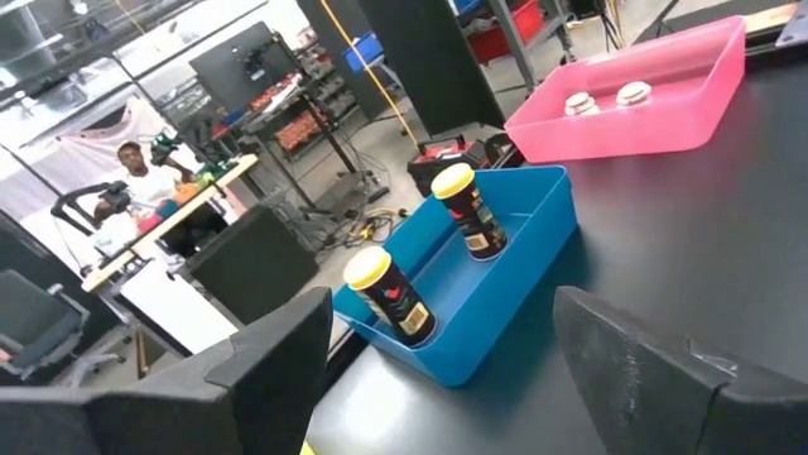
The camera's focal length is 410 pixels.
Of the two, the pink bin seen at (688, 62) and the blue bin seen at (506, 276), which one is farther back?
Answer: The pink bin is more distant.
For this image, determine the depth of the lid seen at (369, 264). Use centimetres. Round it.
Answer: The camera is 40 centimetres from the lid seen at (369, 264).
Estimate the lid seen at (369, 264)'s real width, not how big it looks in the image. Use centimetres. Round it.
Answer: Close to 5 centimetres.
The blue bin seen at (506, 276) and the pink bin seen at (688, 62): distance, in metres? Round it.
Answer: That's roughly 0.42 metres.
